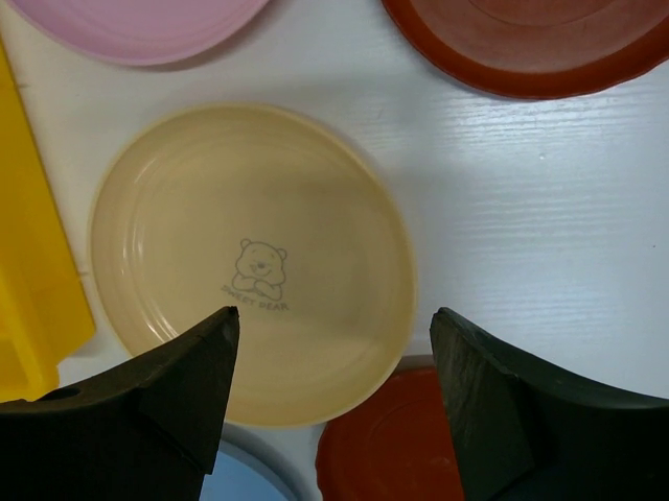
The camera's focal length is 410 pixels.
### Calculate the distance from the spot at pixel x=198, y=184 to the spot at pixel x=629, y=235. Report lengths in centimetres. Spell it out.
twenty-four centimetres

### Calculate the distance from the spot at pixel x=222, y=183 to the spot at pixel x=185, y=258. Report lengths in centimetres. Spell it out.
six centimetres

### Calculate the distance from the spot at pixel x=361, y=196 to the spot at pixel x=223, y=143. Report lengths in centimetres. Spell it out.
nine centimetres

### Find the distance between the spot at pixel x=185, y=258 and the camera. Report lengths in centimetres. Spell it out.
twenty-six centimetres

